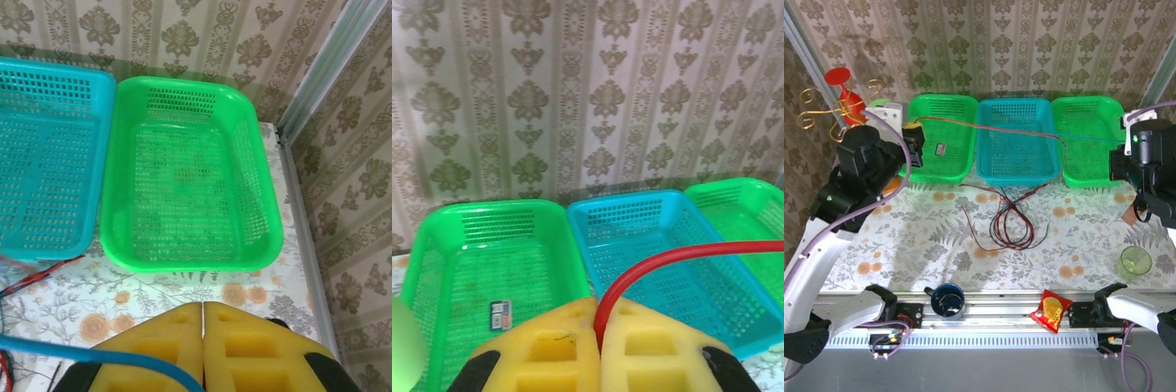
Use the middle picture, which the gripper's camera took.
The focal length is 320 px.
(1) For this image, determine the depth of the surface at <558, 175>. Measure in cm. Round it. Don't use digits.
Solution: Sixty-four centimetres
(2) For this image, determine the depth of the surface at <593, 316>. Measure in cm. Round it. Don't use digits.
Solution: Eight centimetres
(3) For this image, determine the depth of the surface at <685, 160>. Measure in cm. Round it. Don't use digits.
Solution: Seventy-three centimetres
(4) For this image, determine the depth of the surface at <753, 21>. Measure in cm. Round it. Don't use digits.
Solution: Fifty-six centimetres
